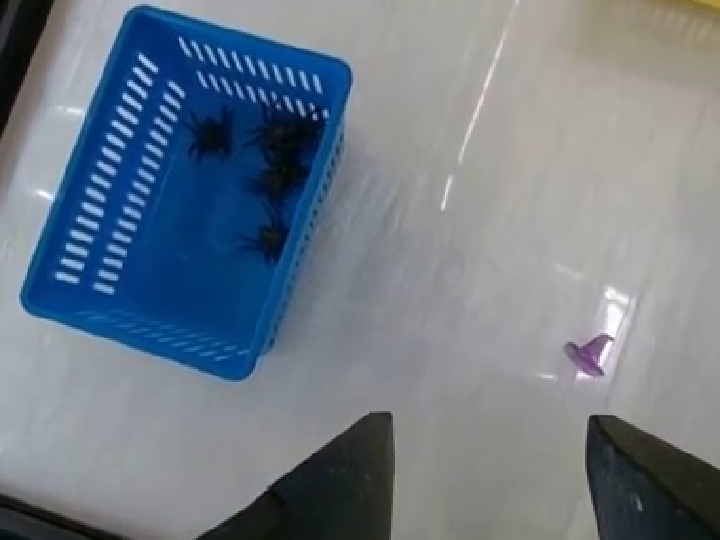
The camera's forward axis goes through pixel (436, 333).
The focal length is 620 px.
**Give me the position of the tiny purple trinket, taking the gripper's closed fingertip point as the reference, in mm along the camera axes (x right, y down, z forward).**
(67, -8, 210)

